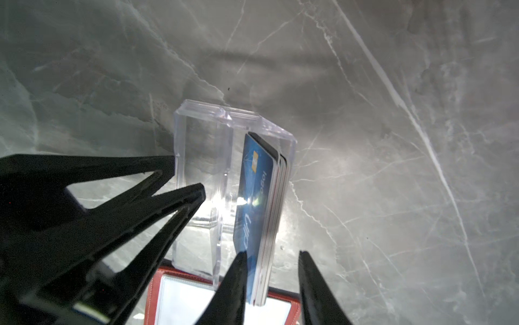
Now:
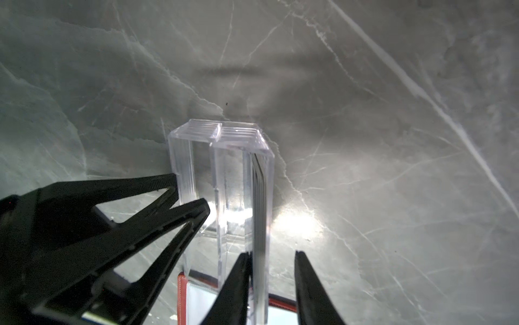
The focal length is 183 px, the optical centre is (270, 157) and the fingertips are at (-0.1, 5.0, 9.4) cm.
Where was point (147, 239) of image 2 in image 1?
[145, 223]
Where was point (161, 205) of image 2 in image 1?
[145, 190]
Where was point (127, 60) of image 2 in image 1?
[113, 22]
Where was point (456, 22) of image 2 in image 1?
[432, 50]
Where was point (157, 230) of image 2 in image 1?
[156, 214]
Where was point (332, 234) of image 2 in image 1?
[317, 223]
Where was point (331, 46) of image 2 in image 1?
[335, 50]
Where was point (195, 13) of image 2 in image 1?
out of view
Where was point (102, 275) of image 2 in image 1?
[98, 260]
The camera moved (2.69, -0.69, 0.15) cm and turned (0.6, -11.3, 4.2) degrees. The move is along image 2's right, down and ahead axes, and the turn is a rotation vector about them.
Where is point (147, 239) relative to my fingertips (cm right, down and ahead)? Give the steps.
Same point in image 1: (145, 223)
Lens distortion: small
Corrected for the turn = (145, 223) rotated by (-0.6, 11.3, -4.2) degrees = (196, 225)
Disparity in x = 196 - 147 = 49 px
Pixels from centre = 196 - 270 = -74 px
Depth = (focal length * move right - pixels from centre * move ahead) / disparity = (183 * 2.69 - (-74) * 0.15) / 49 = (492.27 - (-11.1)) / 49 = 503.37 / 49 = 10.3 cm
Right of the camera: about -6.9 cm
Down from the camera: about 4.4 cm
From the fingertips = (right, down, depth) - fingertips = (-6.9, 4.4, 10.3) - (-0.1, 5.0, 9.4) = (-6.8, -0.6, 0.9) cm
If I closed now, would that point be between the fingertips? no
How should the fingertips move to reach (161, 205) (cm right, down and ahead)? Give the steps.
Same point in image 1: (145, 190)
Lens distortion: small
Corrected for the turn = (145, 190) rotated by (-0.6, 11.3, -4.2) degrees = (194, 195)
Disparity in x = 194 - 161 = 33 px
Pixels from centre = 194 - 270 = -76 px
Depth = (focal length * move right - pixels from centre * move ahead) / disparity = (183 * 2.69 - (-76) * 0.15) / 33 = (492.27 - (-11.4)) / 33 = 503.67 / 33 = 15.3 cm
Right of the camera: about -9.2 cm
Down from the camera: about 3.8 cm
From the fingertips = (right, down, depth) - fingertips = (-9.2, 3.8, 15.3) - (-0.1, 5.0, 9.4) = (-9.1, -1.2, 5.9) cm
If I closed now, would that point be between the fingertips? no
